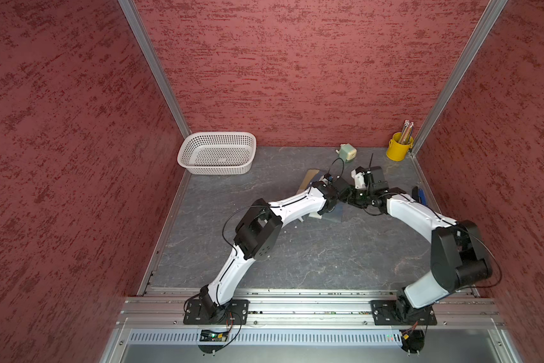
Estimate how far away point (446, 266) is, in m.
0.465
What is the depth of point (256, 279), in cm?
82.2
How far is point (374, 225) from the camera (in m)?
0.964
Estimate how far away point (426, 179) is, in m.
1.168
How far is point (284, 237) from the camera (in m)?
0.929
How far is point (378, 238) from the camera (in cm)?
92.7
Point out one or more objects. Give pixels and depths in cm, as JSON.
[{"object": "white perforated plastic basket", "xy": [229, 151], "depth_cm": 121.1}, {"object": "green pencil sharpener", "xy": [346, 152], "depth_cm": 112.6}]
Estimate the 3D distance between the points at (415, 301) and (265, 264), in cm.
49.3
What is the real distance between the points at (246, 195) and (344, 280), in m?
0.534
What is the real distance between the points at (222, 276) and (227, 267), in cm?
3.5
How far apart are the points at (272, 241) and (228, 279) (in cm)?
17.1
